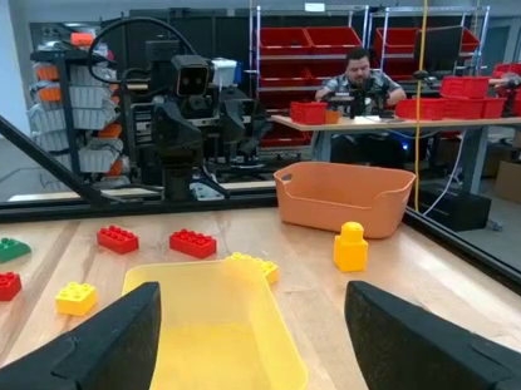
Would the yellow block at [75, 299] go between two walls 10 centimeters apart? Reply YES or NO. YES
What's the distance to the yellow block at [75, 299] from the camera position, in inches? 16.6 inches
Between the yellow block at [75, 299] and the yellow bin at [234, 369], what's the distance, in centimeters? 18.5 centimeters
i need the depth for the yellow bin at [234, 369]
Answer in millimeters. 341 millimeters
